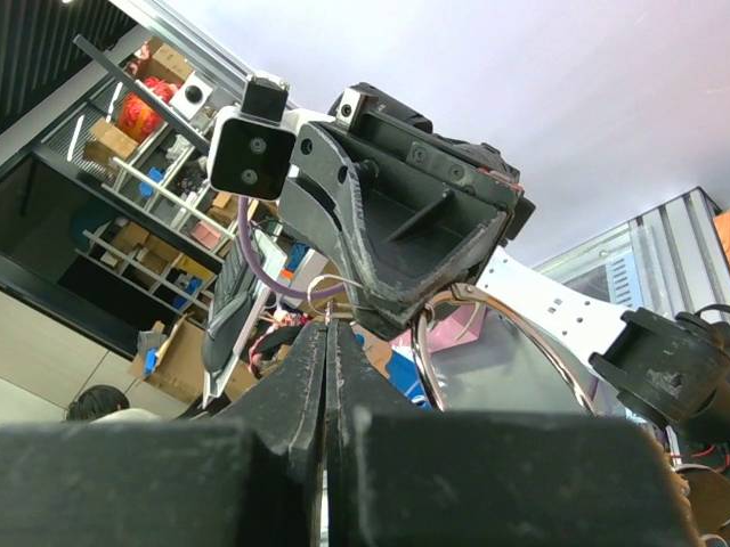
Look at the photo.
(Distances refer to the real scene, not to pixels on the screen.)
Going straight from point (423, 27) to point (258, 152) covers 0.41m.
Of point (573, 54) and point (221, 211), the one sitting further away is point (221, 211).
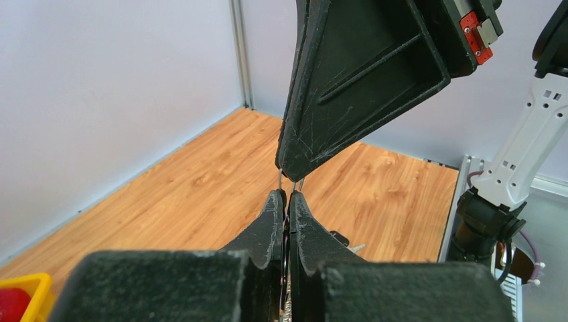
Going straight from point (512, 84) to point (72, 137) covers 0.96m.
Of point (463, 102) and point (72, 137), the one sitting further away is point (463, 102).
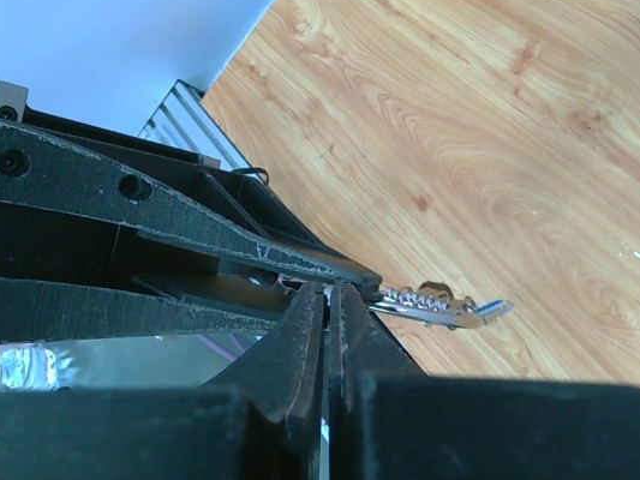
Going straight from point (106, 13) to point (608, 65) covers 0.55m.
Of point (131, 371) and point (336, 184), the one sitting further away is point (131, 371).
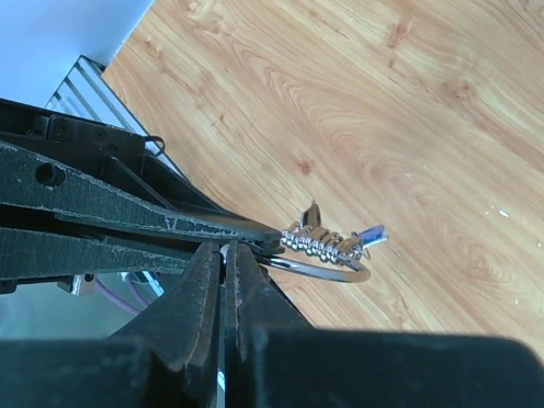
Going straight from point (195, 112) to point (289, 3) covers 0.18m.
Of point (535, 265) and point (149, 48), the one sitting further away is point (149, 48).
